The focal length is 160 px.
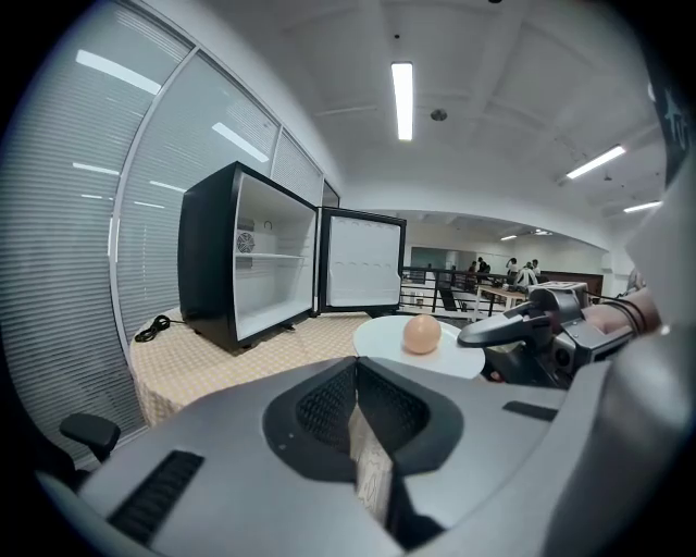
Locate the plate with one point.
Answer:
(381, 341)

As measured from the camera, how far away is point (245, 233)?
0.566 meters

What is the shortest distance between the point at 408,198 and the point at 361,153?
4.570 ft

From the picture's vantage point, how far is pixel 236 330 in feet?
1.168

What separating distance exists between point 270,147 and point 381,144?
8.653 ft

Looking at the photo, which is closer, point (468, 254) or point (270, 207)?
point (270, 207)

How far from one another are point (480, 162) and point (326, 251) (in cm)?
384.6

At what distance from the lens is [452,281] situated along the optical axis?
3.552 metres

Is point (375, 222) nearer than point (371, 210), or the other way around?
point (375, 222)

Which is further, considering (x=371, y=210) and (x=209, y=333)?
(x=371, y=210)

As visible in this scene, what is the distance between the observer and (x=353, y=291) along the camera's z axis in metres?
0.729

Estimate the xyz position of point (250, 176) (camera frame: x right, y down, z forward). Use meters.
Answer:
(-0.251, -0.258, 0.340)

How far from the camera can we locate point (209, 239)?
0.336 meters

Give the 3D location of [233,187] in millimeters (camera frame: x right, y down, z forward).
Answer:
(-268, -209, 303)

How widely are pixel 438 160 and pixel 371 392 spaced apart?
388.4cm

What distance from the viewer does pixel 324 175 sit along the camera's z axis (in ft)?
7.682

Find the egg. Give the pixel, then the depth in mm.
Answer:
(421, 334), 173 mm

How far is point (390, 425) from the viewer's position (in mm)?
71

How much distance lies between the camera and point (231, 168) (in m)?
0.300
